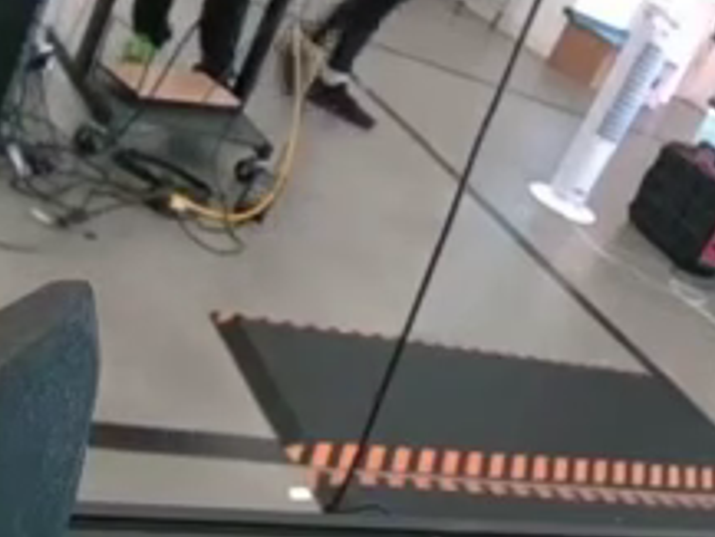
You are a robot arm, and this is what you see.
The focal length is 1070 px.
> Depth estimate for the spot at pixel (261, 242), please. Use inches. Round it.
approx. 108 in
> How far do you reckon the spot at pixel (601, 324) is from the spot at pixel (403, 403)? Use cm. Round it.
approx. 115 cm
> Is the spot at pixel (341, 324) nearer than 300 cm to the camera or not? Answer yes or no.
yes
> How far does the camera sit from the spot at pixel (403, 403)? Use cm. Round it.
approx. 231 cm
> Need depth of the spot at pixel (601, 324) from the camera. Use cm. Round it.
approx. 327 cm
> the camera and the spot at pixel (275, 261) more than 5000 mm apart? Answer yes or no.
no
